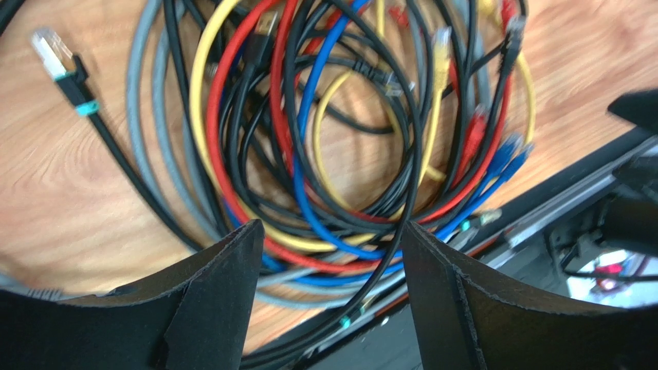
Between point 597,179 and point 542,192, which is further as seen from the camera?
point 597,179

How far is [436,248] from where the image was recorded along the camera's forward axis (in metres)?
0.107

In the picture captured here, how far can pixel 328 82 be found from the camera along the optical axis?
0.244 m

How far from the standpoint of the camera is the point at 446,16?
25.8 cm

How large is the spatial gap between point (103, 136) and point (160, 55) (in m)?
0.058

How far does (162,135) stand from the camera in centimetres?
20.5

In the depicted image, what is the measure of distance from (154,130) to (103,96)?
1.28 inches

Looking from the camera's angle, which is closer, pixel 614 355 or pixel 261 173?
pixel 614 355

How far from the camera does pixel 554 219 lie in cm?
36.4

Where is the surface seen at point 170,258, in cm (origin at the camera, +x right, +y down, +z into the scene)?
(-10.9, 4.7, 22.2)

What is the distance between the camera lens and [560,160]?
0.363 m

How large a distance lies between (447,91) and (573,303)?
248mm

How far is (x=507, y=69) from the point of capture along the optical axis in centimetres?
27.4

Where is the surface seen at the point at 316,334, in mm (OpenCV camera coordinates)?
(-13, 115, 261)

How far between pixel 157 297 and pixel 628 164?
196 mm

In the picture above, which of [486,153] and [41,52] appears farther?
[486,153]

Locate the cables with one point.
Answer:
(340, 139)

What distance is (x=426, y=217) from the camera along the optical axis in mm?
261
